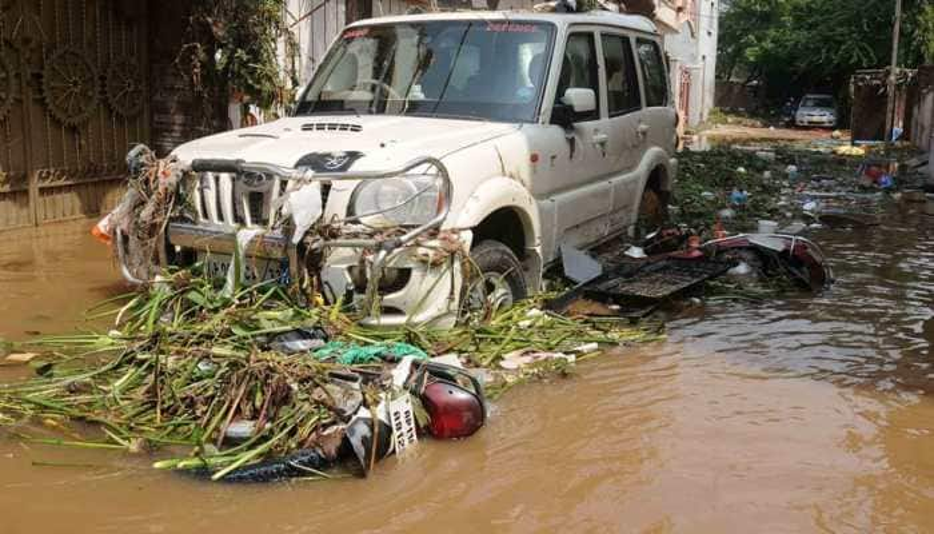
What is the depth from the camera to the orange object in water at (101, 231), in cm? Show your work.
Edge pixels: (107, 214), (107, 244)
Real size parallel to the image plane ~ 17.3 cm
Size in the image = 244 - 214 = 30 px
Focal length ~ 920 px
Depth = focal length * real size / size in the image = 920 * 17.3 / 30 = 530.5 cm
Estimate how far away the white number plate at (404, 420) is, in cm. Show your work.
Edge pixels: (399, 394), (406, 451)
Real size parallel to the image plane ~ 23.4 cm
Size in the image = sqrt((406 - 399)**2 + (451 - 394)**2) = 57 px
Depth = focal length * real size / size in the image = 920 * 23.4 / 57 = 377.7 cm
